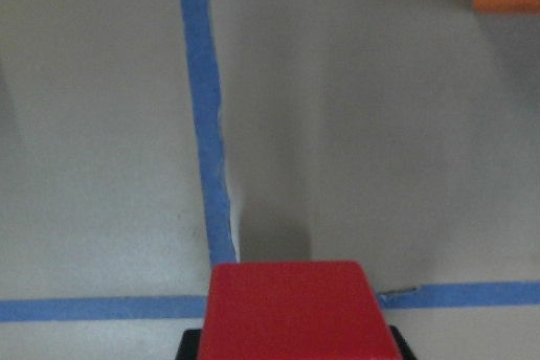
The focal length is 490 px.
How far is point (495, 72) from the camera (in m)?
0.151
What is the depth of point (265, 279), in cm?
15.0
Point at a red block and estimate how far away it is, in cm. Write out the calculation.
Position in the image: (298, 350)
Edges: (200, 345), (396, 345)
Size in pixels = 396 - 200 = 196 px
True size: about 4.9 cm
Depth = focal length * true size / size in pixels = 490 * 4.9 / 196 = 12.2 cm
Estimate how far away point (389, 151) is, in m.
0.162
